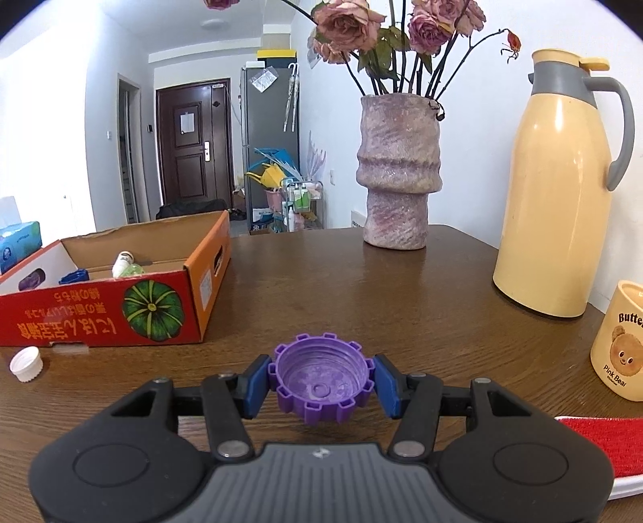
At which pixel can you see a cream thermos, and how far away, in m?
(559, 185), 0.219 m

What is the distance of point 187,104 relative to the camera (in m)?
3.507

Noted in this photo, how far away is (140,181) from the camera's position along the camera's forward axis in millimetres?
3198

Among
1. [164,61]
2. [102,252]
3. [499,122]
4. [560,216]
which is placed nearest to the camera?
[560,216]

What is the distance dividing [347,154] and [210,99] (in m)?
3.525

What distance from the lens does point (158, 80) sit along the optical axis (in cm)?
313.9

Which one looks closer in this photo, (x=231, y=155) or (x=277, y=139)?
(x=277, y=139)

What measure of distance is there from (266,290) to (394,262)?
7.25 inches

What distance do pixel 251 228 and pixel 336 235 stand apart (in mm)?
2288

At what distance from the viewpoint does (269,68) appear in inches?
88.60

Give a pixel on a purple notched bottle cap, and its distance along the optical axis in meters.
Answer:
[322, 382], 0.130 meters

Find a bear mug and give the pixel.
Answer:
(621,342)

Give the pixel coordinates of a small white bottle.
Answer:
(123, 264)

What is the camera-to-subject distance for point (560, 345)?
222 millimetres

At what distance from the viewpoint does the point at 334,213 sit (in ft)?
5.765

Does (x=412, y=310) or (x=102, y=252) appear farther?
(x=102, y=252)

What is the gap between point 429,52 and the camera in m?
0.278

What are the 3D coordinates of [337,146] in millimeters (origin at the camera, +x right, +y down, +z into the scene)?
(80, -815, 1554)

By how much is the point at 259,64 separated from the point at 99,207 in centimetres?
203.3

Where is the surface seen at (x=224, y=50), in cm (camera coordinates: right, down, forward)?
(-145.7, -352.2, 316.5)

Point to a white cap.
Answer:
(26, 364)

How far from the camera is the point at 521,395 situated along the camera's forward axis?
177 millimetres
